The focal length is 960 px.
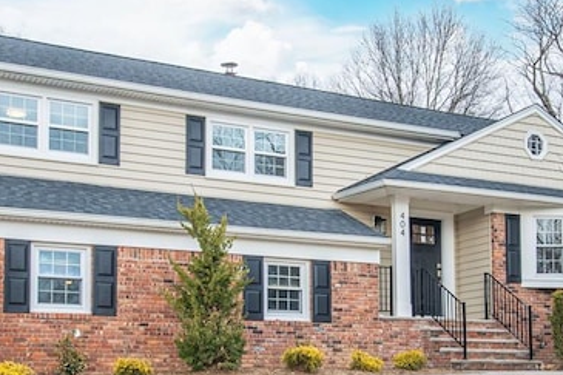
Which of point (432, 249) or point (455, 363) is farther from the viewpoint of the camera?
point (432, 249)

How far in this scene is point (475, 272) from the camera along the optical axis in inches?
778

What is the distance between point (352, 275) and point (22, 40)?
323 inches

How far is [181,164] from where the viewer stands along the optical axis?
18691mm

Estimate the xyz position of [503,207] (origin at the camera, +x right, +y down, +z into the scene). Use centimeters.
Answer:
(455, 41, 1955)

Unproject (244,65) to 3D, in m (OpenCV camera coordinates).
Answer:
(-1.41, -4.66, 37.29)

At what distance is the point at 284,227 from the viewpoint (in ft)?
57.1

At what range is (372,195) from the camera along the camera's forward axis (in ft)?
62.8

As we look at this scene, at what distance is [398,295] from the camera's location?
18.3m

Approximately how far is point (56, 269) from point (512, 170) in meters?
9.78

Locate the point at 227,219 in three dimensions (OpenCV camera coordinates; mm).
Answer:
(-942, 569, 16856)

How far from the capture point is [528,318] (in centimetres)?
1897

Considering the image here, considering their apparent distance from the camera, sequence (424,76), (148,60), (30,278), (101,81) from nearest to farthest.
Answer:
(30,278), (101,81), (148,60), (424,76)

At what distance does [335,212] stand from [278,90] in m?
3.37

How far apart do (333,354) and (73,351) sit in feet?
15.7

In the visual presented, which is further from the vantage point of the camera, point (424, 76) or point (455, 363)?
point (424, 76)

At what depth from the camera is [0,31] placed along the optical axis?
121 feet

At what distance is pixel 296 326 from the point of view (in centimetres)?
1710

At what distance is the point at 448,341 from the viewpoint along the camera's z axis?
58.7 feet

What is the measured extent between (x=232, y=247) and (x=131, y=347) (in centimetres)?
253

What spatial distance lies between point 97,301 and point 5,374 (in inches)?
93.3

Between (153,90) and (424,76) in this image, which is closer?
(153,90)

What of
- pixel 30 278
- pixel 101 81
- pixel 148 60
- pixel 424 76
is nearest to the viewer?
pixel 30 278
